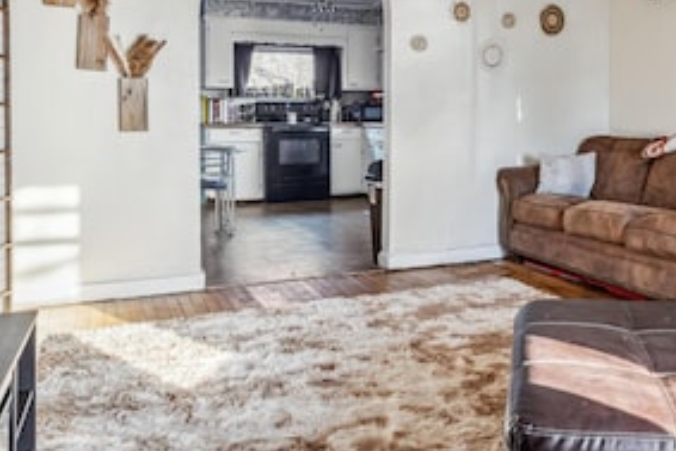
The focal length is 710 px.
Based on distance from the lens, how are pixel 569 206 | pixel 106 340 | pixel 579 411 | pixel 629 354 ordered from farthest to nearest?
pixel 569 206, pixel 106 340, pixel 629 354, pixel 579 411

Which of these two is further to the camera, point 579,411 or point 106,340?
point 106,340

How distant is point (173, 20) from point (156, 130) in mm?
642

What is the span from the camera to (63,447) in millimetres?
2429

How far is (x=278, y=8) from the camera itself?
8903 millimetres

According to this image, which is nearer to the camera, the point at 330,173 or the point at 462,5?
the point at 462,5

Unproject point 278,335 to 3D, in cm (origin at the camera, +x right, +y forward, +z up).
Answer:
(-24, 344, -48)

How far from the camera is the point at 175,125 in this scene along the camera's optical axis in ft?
14.4

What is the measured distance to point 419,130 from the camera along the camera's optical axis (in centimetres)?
479

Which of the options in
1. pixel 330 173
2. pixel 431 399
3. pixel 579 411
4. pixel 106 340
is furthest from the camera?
pixel 330 173

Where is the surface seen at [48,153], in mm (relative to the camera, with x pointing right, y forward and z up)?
(-1511, 4206, 416)

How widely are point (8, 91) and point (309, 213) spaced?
3973 mm

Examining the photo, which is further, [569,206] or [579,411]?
[569,206]

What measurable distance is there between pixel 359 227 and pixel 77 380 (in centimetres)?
385

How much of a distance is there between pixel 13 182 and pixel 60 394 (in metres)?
1.68

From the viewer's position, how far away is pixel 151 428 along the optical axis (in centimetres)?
254

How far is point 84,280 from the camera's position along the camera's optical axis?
14.3ft

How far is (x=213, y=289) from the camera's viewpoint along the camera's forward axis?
4.47 m

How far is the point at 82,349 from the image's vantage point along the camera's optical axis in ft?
11.2

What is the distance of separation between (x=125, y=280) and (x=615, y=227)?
277 cm

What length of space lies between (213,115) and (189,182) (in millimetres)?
4782

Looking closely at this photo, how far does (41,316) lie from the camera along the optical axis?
4.07 meters

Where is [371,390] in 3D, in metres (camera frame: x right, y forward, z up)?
(0.14, 2.71, -0.59)
